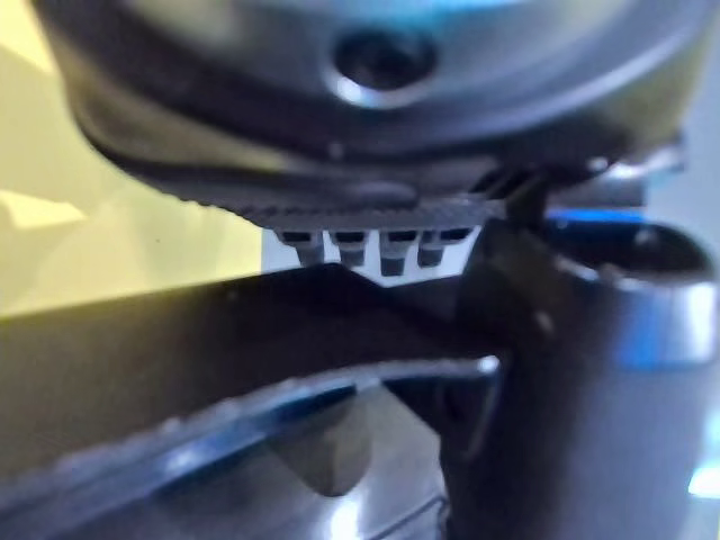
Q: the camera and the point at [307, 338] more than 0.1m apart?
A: no
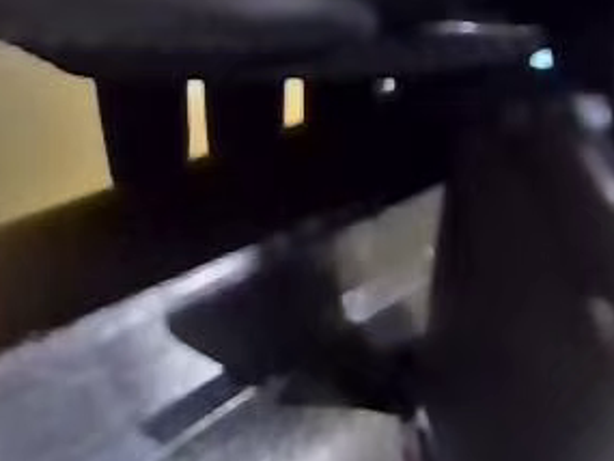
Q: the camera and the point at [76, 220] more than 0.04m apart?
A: yes
